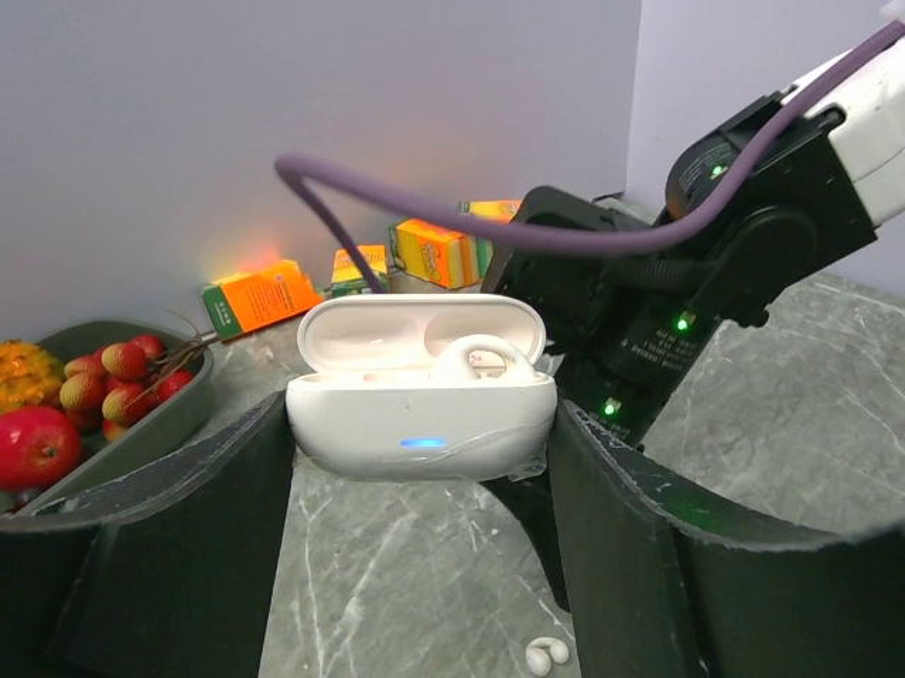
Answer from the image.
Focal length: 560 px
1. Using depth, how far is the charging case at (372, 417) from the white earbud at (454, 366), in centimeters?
2.3cm.
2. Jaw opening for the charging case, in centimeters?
6.4cm.
